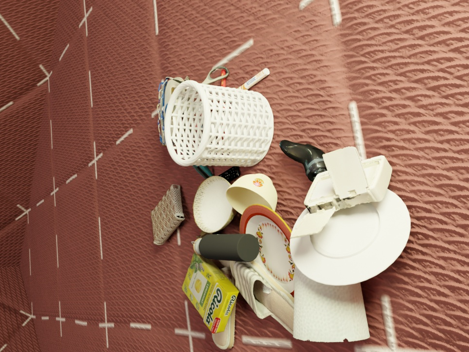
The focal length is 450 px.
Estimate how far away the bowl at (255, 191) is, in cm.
100.9
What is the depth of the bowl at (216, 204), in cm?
113.1
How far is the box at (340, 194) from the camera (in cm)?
74.5
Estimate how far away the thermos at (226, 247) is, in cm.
106.8
